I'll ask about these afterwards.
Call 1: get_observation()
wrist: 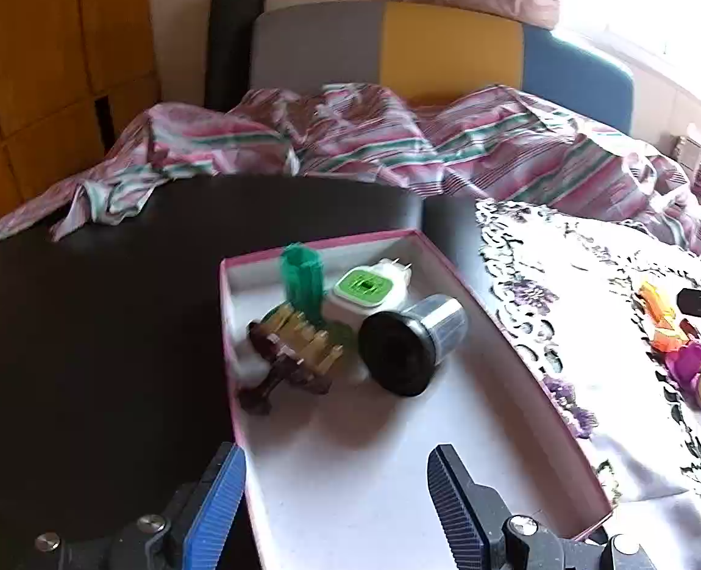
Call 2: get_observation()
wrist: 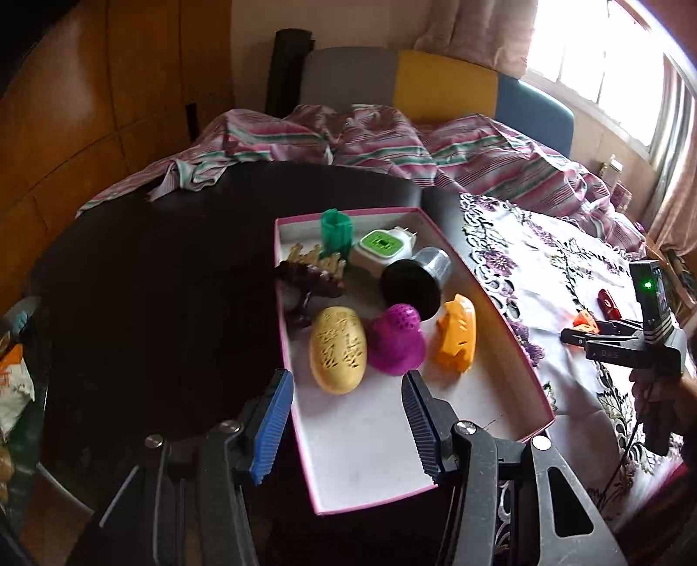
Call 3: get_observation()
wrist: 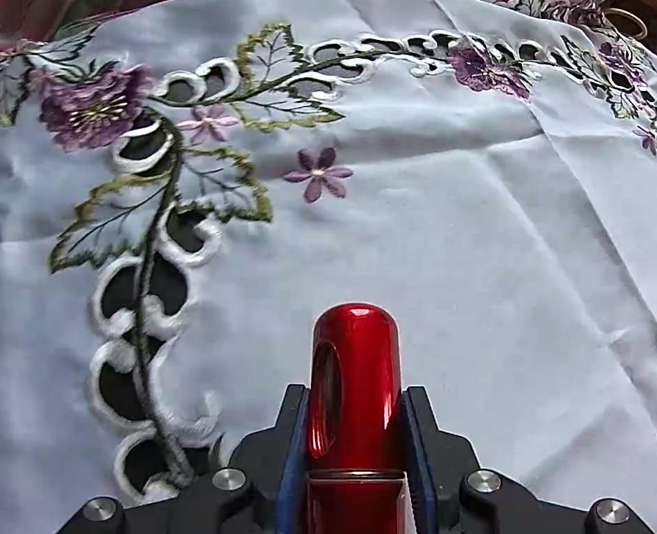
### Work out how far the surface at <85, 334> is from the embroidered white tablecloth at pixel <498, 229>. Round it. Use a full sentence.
Measured in 3D, the distance from the surface at <85, 334> to the embroidered white tablecloth at pixel <498, 229> is 0.18 metres.

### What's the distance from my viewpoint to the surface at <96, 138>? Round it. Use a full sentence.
In this image, the depth of the surface at <96, 138> is roughly 0.18 metres.

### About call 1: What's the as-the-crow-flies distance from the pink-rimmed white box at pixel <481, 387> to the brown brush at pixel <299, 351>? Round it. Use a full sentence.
The brown brush at pixel <299, 351> lies at a distance from the pink-rimmed white box at pixel <481, 387> of about 0.13 metres.

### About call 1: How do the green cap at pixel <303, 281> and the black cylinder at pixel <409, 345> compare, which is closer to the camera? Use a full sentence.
Between the green cap at pixel <303, 281> and the black cylinder at pixel <409, 345>, the lens is nearest to the black cylinder.

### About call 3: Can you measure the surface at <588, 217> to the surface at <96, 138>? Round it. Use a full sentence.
The Euclidean distance from the surface at <588, 217> to the surface at <96, 138> measures 0.25 metres.

